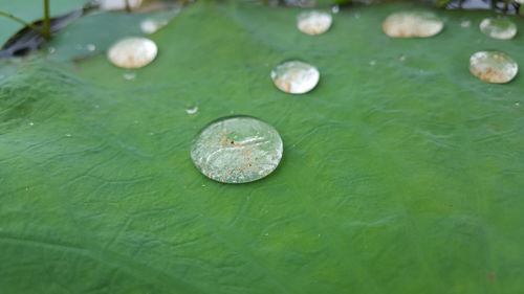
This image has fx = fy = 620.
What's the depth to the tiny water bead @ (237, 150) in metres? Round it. 0.08 metres
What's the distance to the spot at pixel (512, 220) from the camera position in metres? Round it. 0.07 metres
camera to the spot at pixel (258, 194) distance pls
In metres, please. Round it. 0.08 metres
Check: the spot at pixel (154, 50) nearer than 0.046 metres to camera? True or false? false
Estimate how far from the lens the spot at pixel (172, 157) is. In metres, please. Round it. 0.08 metres
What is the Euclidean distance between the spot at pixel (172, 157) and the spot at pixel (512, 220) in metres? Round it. 0.04 metres
